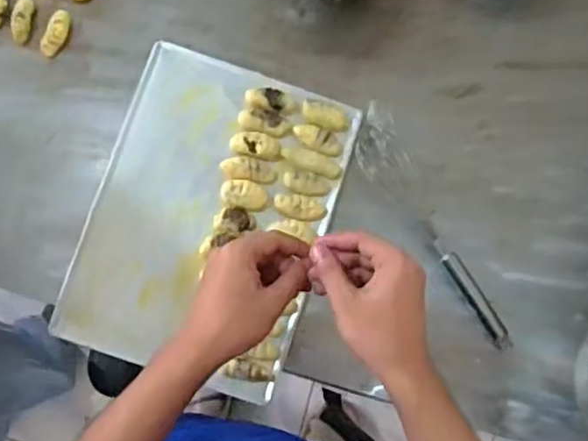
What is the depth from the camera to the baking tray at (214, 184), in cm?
74.3
